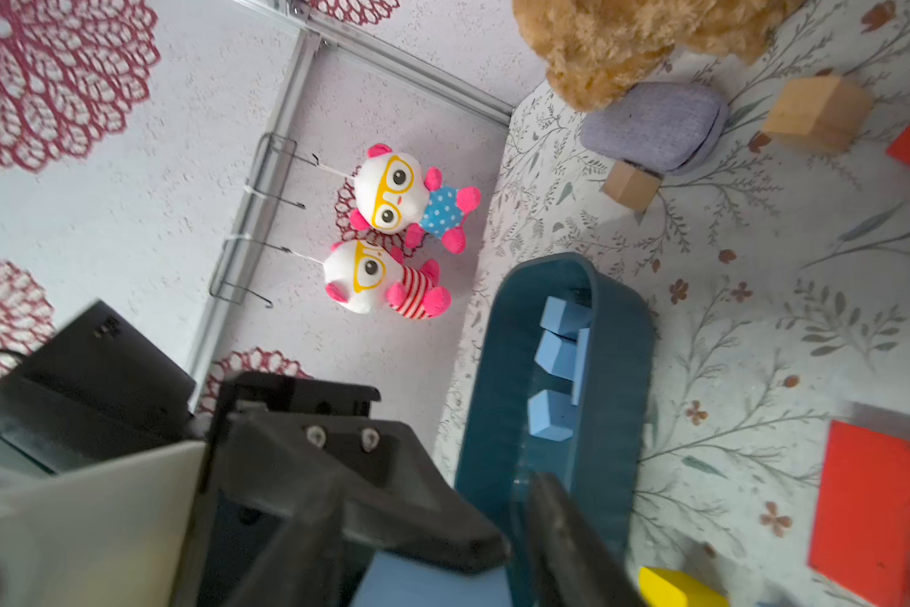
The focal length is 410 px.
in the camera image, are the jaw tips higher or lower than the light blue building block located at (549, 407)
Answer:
lower
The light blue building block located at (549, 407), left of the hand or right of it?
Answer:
right
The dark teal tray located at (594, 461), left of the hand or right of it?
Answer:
right
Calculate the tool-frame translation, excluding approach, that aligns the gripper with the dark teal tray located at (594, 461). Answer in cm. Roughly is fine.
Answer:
10 centimeters to the right, then 14 centimeters down
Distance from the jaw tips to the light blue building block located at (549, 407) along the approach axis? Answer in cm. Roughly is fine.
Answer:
approx. 20 centimeters
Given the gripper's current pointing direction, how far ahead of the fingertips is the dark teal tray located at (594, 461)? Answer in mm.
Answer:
approx. 122 millimeters
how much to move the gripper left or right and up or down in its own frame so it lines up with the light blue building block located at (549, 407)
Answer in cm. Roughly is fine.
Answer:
9 centimeters to the right, then 17 centimeters down
